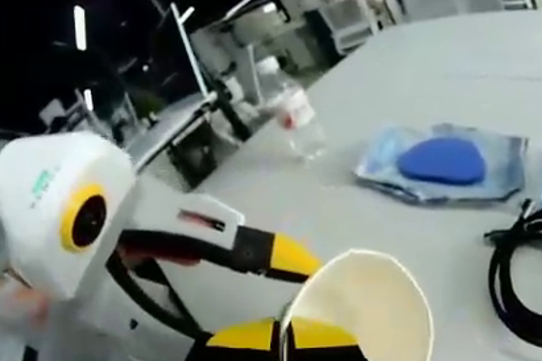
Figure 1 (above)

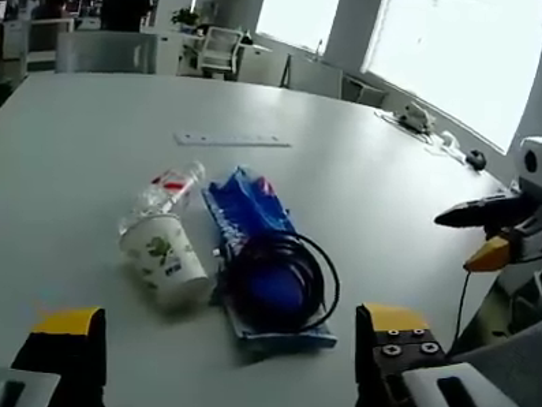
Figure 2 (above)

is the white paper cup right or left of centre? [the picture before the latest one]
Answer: right
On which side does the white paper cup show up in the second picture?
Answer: left
